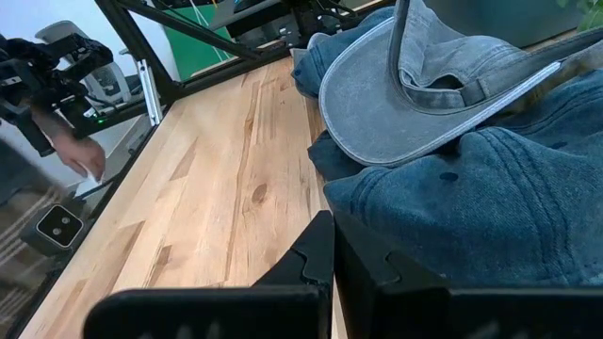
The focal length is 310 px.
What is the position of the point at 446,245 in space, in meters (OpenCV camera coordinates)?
(0.070, 0.038, 0.153)

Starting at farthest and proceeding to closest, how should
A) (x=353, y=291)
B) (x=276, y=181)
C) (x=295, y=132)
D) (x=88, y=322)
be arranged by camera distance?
1. (x=295, y=132)
2. (x=276, y=181)
3. (x=353, y=291)
4. (x=88, y=322)

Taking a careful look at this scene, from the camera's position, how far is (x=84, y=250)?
38.1cm

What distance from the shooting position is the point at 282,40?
0.74 m

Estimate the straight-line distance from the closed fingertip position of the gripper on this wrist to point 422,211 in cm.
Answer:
7.4

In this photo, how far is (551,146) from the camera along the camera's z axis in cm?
16.3

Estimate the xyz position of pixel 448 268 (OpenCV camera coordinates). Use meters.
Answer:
(0.071, 0.049, 0.151)

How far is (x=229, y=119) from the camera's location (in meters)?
0.54

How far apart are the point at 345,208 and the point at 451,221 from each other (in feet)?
0.21

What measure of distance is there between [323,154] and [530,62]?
0.611 ft

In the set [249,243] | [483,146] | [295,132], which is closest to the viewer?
[483,146]

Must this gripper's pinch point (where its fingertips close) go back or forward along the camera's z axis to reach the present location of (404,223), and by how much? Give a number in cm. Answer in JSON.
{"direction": "forward", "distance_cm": 5.5}

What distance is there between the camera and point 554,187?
0.428 ft

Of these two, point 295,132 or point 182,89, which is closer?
point 295,132

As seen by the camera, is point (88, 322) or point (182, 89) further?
point (182, 89)

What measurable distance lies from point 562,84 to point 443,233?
13.5 centimetres

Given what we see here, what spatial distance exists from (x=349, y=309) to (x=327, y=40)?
1.351 feet

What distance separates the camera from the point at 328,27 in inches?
26.52

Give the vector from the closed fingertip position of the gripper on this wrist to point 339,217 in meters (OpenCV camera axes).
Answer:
(0.000, -0.003, -0.011)

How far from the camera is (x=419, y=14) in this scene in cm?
30.4

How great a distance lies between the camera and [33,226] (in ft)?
1.17

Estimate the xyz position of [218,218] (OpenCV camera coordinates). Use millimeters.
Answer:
(-98, 54, 335)

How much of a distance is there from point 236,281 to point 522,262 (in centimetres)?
21.0

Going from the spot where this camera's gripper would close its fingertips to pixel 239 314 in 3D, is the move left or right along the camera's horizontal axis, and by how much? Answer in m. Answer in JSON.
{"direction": "left", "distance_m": 0.018}

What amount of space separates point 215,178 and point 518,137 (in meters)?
0.34

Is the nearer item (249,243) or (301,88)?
(249,243)

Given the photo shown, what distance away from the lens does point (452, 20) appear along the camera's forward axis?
44.3 centimetres
